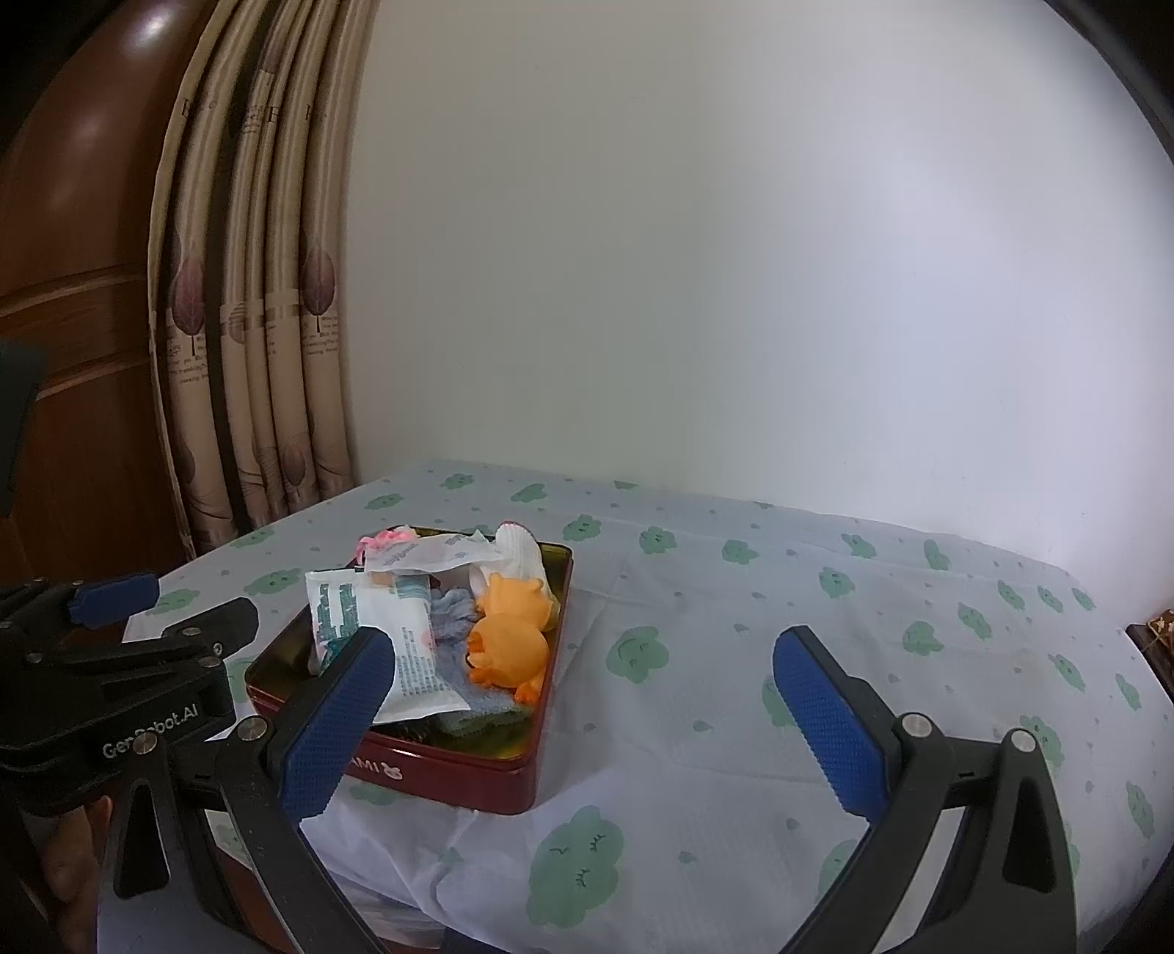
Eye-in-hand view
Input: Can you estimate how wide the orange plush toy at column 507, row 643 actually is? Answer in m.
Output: 0.047 m wide.
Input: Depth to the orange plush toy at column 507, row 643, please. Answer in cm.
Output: I'd estimate 26.1 cm.
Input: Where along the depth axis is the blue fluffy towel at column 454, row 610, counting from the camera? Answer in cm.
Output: Depth: 29.2 cm.
